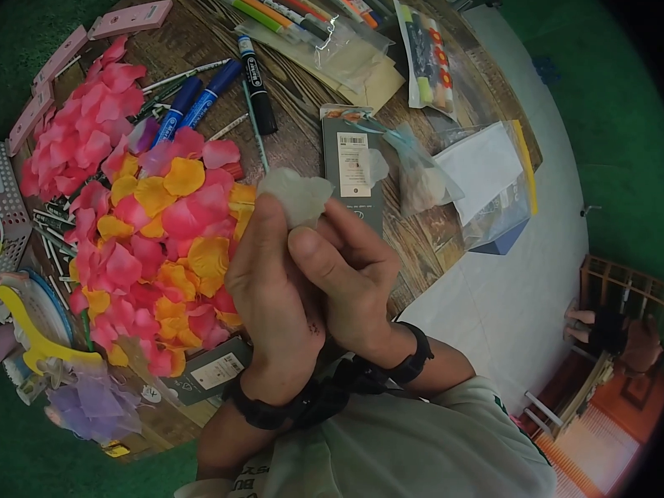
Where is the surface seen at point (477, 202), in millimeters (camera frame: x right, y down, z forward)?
(215, -67, 329)

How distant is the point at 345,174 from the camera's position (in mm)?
275

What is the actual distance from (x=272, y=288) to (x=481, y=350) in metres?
1.837

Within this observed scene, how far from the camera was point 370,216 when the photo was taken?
28.8 centimetres

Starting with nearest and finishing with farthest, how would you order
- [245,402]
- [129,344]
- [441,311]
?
[245,402]
[129,344]
[441,311]

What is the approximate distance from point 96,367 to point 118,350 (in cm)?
5.3

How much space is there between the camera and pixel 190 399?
28.1cm

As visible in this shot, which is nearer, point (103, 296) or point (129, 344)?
point (103, 296)

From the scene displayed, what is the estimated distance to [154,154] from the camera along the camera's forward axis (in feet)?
0.696

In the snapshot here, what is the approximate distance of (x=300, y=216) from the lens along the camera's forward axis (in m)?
0.167

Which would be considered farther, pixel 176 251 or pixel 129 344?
pixel 129 344

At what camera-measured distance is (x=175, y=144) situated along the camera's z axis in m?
0.224

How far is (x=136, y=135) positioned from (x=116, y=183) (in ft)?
0.206

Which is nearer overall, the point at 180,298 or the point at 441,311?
the point at 180,298

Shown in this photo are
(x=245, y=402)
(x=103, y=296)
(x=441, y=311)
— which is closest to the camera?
(x=245, y=402)

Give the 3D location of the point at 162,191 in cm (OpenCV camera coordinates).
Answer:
(-17.3, -6.1, 21.8)

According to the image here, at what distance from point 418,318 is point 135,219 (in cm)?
129.2

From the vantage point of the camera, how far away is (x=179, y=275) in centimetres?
21.6

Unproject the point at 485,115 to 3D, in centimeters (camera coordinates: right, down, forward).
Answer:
(26.1, -21.8, 32.7)

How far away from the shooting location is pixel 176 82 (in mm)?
214

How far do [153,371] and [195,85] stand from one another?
1.238 feet

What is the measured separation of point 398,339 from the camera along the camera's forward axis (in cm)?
21.3

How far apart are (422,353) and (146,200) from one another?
12.44 inches
